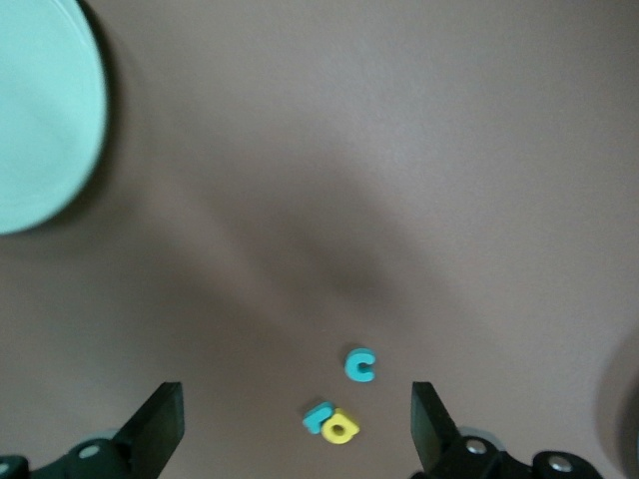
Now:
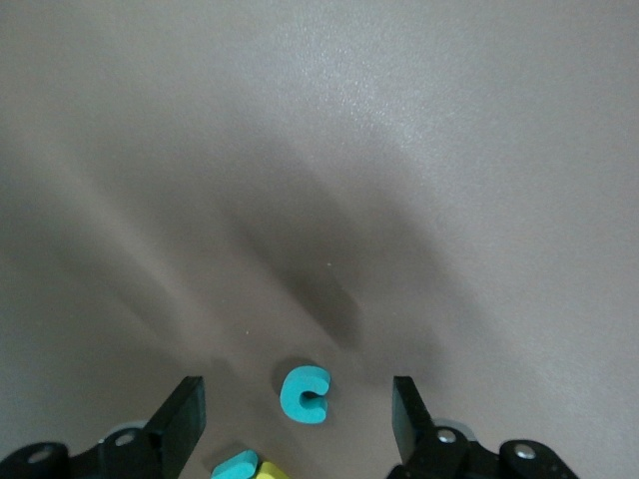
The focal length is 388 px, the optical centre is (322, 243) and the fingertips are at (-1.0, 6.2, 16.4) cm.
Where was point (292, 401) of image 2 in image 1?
[352, 369]
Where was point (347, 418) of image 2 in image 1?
[387, 378]
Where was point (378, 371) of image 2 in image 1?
[405, 350]
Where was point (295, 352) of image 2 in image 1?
[351, 340]
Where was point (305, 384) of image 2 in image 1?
[360, 359]
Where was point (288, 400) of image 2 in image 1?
[349, 369]
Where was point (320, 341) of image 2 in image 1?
[367, 332]
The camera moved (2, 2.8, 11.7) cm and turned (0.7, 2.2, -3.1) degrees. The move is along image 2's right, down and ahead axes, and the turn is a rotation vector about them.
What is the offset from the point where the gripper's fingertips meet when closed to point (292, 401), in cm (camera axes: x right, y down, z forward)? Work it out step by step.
Match in image 1: (352, 369)
Lens distortion: small
Corrected for the turn = (352, 369) rotated by (-0.7, -2.2, 3.1) degrees = (330, 375)
Shift in x = 330 − 292 = 38 px
Pixels from centre = 330 − 322 = 8 px
Depth = (focal length × move right − pixels from centre × move ahead) ÷ shift = (388 × 2 − 8 × 11.7) ÷ 38 = (776 − 93.6) ÷ 38 = 682.4 ÷ 38 = 18.0 cm
Right of the camera = (x − centre x) × depth ÷ focal length = (292 − 322) × 18.0 ÷ 388 = -1.4 cm
Down from the camera = (y − centre y) × depth ÷ focal length = (401 − 243) × 18.0 ÷ 388 = 7.3 cm
Offset = (right, down, depth) − fingertips = (-1.4, 7.3, 18.0) − (-1.0, 6.2, 16.4) = (-0.4, 1.1, 1.6) cm
Would the fingertips close on that exact spot? maybe
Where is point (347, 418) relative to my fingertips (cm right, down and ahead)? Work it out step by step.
Match in image 1: (387, 378)
Lens distortion: small
Corrected for the turn = (387, 378) rotated by (-0.7, -2.2, 3.1) degrees = (365, 386)
Shift in y = 386 − 418 = -32 px
Pixels from centre = 386 − 243 = 143 px
Depth = (focal length × move down − pixels from centre × move ahead) ÷ shift = (388 × 2.8 − 143 × 11.7) ÷ (-32) = (1086.4 − 1673.1) ÷ (-32) = -586.7 ÷ (-32) = 18.3 cm
Right of the camera = (x − centre x) × depth ÷ focal length = (347 − 322) × 18.3 ÷ 388 = 1.2 cm
Down from the camera = (y − centre y) × depth ÷ focal length = (418 − 243) × 18.3 ÷ 388 = 8.3 cm
Offset = (right, down, depth) − fingertips = (1.2, 8.3, 18.3) − (-1.0, 6.2, 16.4) = (2.2, 2.1, 1.9) cm
Would the fingertips close on that exact spot? no
